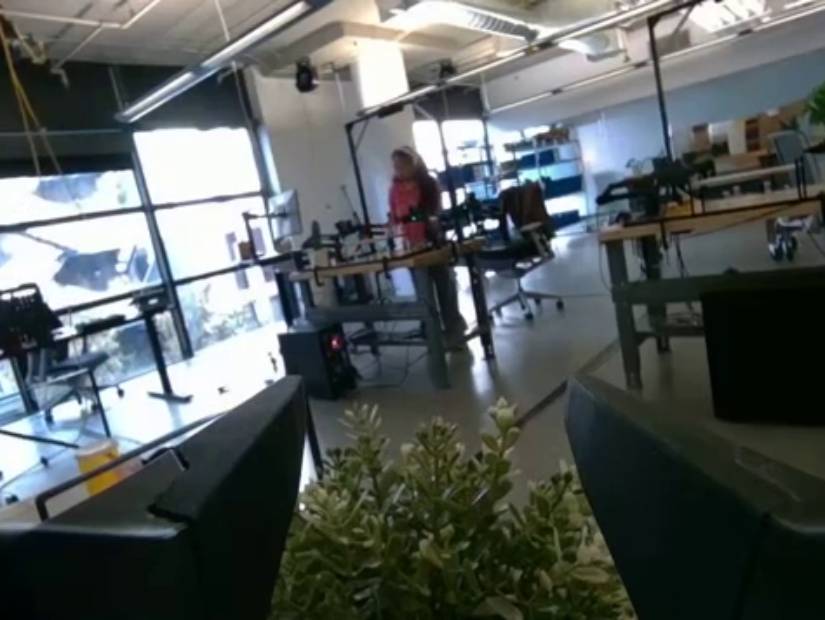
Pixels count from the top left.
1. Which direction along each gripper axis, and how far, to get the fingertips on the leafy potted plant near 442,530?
0.3 cm right, 6.8 cm down, 4.5 cm forward
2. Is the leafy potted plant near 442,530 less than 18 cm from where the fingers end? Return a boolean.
true
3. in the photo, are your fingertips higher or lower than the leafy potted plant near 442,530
higher
